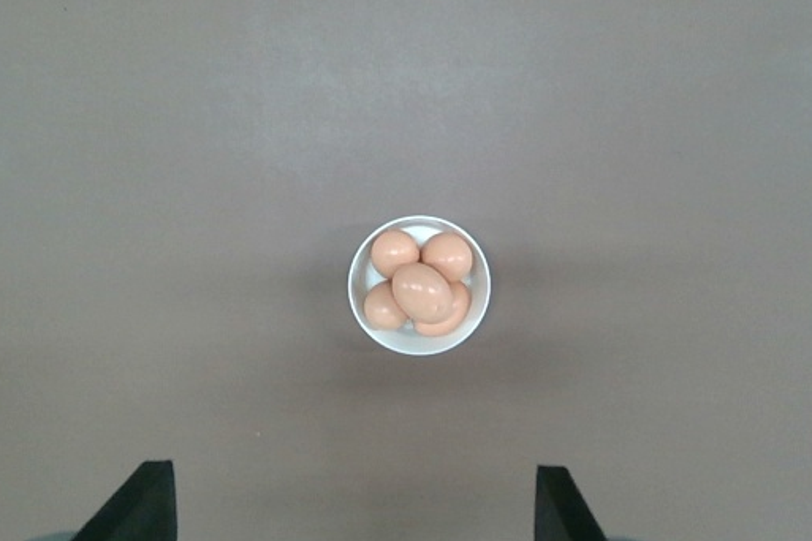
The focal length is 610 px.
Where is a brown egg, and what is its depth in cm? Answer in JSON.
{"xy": [423, 293], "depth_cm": 48.2}
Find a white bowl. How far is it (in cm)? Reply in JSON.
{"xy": [406, 340], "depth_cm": 52.5}
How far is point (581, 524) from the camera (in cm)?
11.9
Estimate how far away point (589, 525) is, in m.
0.119
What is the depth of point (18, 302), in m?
0.564
